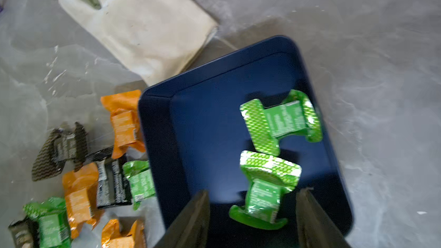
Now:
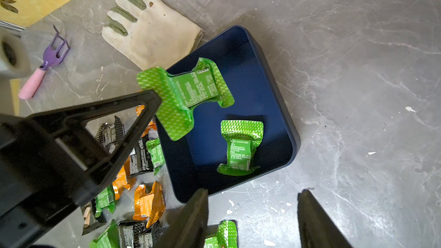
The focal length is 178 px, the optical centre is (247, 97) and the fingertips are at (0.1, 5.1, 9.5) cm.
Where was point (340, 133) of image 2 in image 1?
[387, 184]
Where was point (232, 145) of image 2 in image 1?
[256, 186]
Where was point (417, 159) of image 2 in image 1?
out of view
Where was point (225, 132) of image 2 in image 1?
[247, 167]
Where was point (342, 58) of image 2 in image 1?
[398, 96]
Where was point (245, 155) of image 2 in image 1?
[270, 203]
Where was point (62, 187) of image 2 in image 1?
out of view
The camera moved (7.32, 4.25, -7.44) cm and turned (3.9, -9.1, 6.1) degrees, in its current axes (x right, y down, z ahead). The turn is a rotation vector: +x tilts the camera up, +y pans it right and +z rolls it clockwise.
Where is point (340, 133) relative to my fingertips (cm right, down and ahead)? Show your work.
In image 1: (387, 184)
Lens distortion: small
Without the rotation = (387, 184) rotated by (-3.9, 9.1, -6.1) degrees = (459, 195)
Parallax in x = 459 - 340 = 119 px
Pixels from centre = 459 - 247 = 212 px
Depth = (focal length * move right - pixels from centre * move ahead) / parallax = (178 * 7.32 - 212 * (-7.44)) / 119 = (1302.96 - (-1577.28)) / 119 = 2880.24 / 119 = 24.2 cm
Right of the camera ≈ 12.7 cm
Down from the camera ≈ 4.5 cm
Offset = (right, down, depth) - fingertips = (12.7, 4.5, 24.2) - (0.1, 5.1, 9.5) = (12.6, -0.6, 14.7) cm
Between the fingers? no
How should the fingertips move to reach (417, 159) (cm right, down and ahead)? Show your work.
In image 1: out of view, so can't triangulate
Depth ≈ 21.3 cm
Right of the camera ≈ 20.4 cm
Down from the camera ≈ 6.9 cm
Offset = (right, down, depth) - fingertips = (20.4, 6.9, 21.3) - (0.1, 5.1, 9.5) = (20.3, 1.8, 11.8) cm
Between the fingers? no
